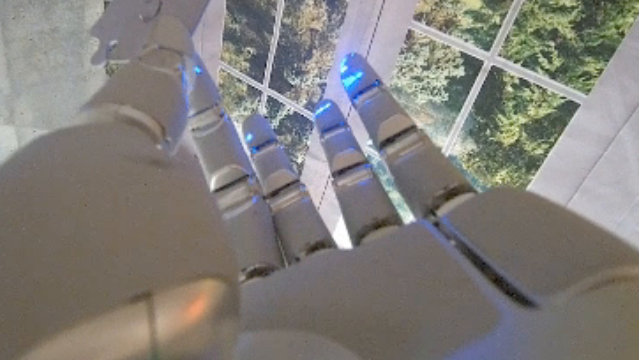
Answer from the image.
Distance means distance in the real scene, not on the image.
Point 25,90 and point 394,126 are 39 inches apart.
The range from the camera to point 420,147 is 5 inches.
As far as I can tell, point 258,20 is 26 inches from the camera.
Point 431,348 appears at a camera distance of 2 inches.
From where the picture was taken, point 394,126 is about 5 inches away.
